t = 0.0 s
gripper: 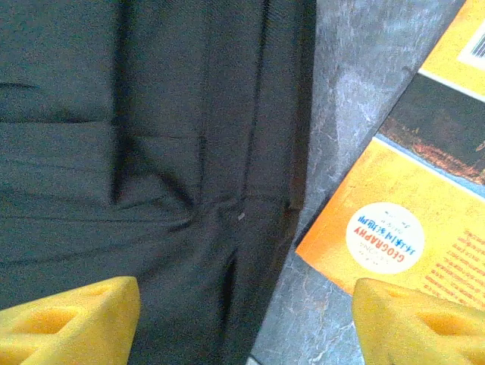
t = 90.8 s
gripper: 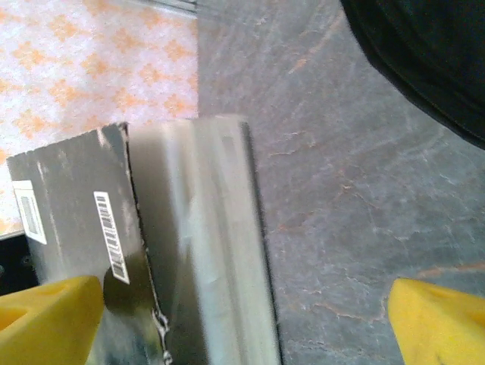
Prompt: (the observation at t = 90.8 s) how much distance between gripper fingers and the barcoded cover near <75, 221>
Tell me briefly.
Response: 6.1 centimetres, roughly.

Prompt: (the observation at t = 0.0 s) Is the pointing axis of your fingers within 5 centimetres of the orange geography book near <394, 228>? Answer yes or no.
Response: no

